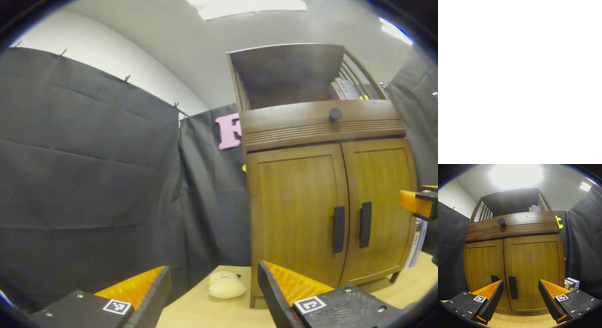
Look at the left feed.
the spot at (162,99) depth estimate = 1758 mm
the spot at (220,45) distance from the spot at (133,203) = 2310 mm
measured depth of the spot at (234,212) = 1378 mm
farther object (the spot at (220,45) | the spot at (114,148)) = the spot at (220,45)
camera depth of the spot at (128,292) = 78 mm
